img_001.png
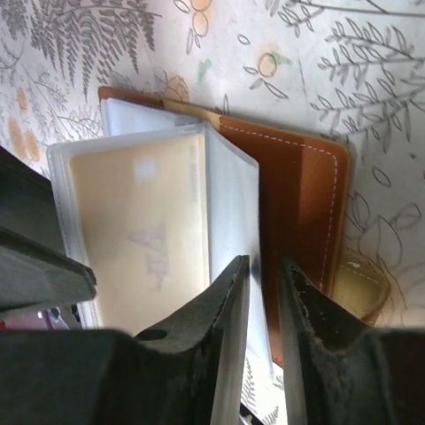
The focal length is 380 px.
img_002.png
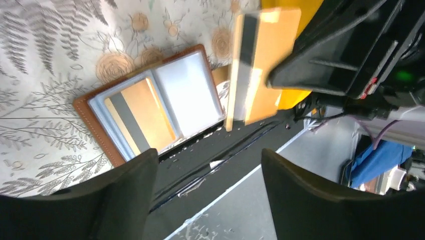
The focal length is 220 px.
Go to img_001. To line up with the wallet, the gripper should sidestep right.
